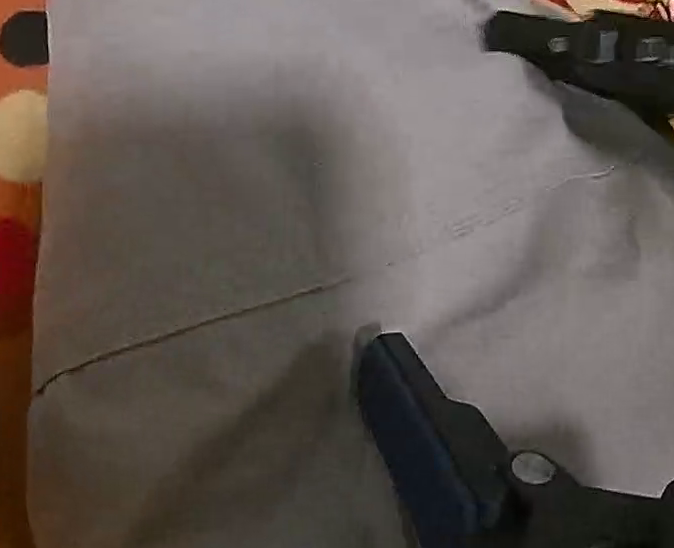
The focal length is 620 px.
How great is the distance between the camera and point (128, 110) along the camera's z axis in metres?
0.121

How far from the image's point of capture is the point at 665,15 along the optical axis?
1.341 feet

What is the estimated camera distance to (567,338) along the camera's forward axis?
137 millimetres

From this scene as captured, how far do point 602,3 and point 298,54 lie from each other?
36.4 cm

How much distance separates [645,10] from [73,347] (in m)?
0.476

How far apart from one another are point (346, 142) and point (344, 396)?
0.054 metres

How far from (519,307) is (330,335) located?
0.048m

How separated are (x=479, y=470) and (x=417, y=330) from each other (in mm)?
43

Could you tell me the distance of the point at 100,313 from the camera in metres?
0.104

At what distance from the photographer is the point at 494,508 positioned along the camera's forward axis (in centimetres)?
7.8

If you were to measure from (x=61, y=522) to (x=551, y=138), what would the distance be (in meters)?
0.149

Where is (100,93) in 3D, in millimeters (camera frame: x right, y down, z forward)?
(-51, -39, 122)

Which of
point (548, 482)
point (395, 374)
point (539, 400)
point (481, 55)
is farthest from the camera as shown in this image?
point (481, 55)

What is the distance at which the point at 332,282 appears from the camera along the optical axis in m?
0.119

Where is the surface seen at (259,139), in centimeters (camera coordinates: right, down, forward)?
(-1.6, -2.8, 12.5)

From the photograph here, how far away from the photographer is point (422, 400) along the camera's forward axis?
0.324 feet

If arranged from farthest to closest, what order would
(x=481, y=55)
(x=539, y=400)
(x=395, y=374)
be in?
(x=481, y=55)
(x=539, y=400)
(x=395, y=374)

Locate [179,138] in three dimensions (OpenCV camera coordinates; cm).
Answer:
(-3.2, -2.8, 12.0)

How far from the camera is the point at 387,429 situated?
104 millimetres

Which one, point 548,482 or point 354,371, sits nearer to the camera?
point 548,482

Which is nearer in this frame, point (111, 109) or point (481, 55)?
point (111, 109)

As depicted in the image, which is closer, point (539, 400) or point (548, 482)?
point (548, 482)

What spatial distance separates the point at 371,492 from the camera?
107 millimetres
